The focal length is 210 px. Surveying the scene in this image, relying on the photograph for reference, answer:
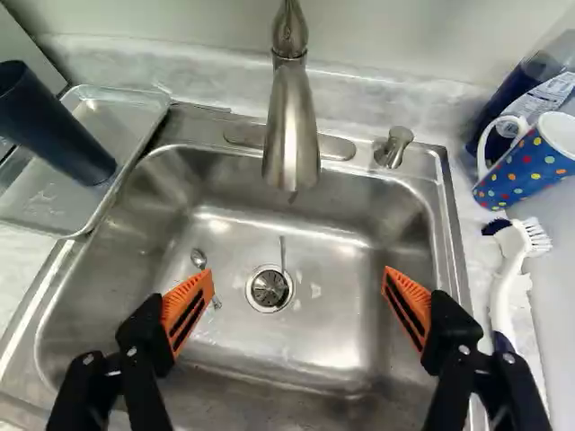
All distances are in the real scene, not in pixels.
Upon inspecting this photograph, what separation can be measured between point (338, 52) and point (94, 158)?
1.438ft

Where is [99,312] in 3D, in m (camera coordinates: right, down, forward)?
(-0.326, 0.146, 0.351)

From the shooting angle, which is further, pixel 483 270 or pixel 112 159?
pixel 112 159

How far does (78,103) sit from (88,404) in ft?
2.030

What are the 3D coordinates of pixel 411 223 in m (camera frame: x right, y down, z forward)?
(0.220, -0.002, 0.408)

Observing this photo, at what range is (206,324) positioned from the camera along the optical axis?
48.1 centimetres

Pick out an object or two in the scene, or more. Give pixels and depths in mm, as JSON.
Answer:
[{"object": "dark cup", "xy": [56, 127], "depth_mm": 275}, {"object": "blue dotted mug", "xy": [526, 168], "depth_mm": 284}, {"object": "drain", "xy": [268, 288], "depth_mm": 520}, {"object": "faucet", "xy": [291, 134], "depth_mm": 168}, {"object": "white brush", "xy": [510, 269], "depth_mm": 301}, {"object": "spoon", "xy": [199, 259], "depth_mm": 526}]

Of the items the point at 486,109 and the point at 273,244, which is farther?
the point at 273,244

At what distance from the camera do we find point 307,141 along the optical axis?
0.558 ft

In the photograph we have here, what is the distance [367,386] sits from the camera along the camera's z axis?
41.0 centimetres

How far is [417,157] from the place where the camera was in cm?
41.8

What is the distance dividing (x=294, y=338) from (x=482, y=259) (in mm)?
381

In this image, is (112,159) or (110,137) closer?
(112,159)

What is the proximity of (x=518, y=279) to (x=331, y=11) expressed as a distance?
48.9cm

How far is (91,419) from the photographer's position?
0.083m

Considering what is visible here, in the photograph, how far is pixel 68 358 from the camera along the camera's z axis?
0.288 m

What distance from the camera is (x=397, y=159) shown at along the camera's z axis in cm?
39.0

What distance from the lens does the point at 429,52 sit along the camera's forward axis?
34.1cm
